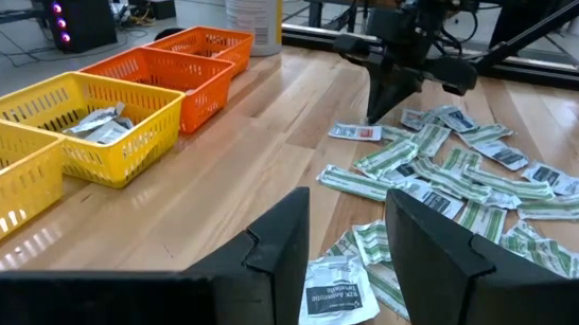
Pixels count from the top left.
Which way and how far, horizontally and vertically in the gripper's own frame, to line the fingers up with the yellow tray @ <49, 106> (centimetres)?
Left: 30.2 centimetres, then down: 2.5 centimetres

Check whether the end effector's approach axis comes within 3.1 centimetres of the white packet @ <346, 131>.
No

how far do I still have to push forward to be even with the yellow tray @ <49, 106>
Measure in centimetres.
26.3 centimetres

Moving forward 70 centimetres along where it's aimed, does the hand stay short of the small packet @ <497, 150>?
No

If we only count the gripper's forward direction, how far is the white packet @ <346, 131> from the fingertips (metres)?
0.325 metres

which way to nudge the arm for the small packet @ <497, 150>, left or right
Right

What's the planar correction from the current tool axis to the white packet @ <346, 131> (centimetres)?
Right: 2.3 centimetres, then down: 7.3 centimetres

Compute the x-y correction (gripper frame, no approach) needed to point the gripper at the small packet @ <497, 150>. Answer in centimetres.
Right: 20.8 centimetres, then down: 8.9 centimetres

